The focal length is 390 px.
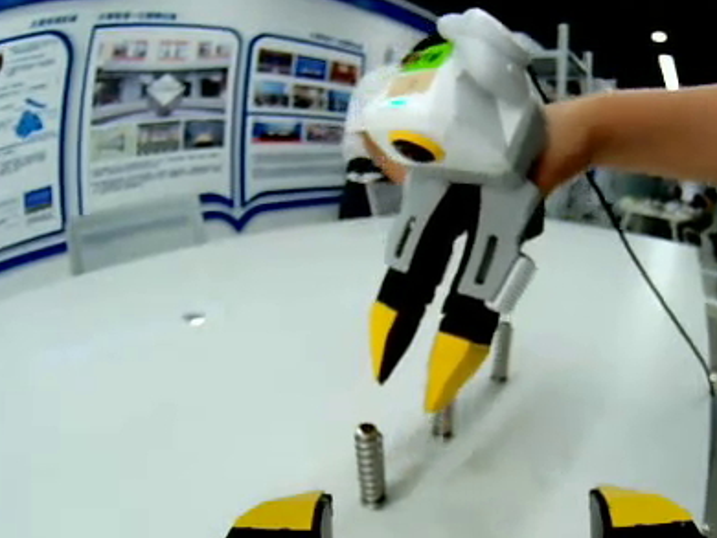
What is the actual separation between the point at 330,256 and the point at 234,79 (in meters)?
1.857

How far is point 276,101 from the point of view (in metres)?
2.381

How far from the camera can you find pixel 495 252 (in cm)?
18.7

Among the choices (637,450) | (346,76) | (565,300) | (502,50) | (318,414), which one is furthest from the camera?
(346,76)

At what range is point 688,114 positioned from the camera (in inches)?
6.27

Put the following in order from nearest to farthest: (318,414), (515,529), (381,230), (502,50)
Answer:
(502,50)
(515,529)
(318,414)
(381,230)

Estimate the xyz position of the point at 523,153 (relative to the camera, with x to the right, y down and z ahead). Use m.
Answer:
(0.075, -0.057, 0.169)

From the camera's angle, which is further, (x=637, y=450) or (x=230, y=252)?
(x=230, y=252)

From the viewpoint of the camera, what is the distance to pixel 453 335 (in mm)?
193

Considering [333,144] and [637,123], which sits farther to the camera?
[333,144]

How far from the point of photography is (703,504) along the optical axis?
0.144 m

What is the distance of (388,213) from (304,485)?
4.789ft

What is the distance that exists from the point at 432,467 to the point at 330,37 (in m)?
2.911

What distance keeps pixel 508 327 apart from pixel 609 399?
0.394ft

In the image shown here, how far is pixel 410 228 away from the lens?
0.749ft

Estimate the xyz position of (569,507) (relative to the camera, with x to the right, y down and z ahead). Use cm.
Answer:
(12.1, 14.6, 17.9)

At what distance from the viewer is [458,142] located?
0.160 m

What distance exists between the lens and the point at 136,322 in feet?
1.677

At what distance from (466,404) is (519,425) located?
0.164 ft

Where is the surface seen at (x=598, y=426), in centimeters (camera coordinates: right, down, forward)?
(18.7, 12.6, 24.9)

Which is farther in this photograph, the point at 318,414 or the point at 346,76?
the point at 346,76

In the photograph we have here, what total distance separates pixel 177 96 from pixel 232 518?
2289 mm

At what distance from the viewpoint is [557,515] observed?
0.174 meters
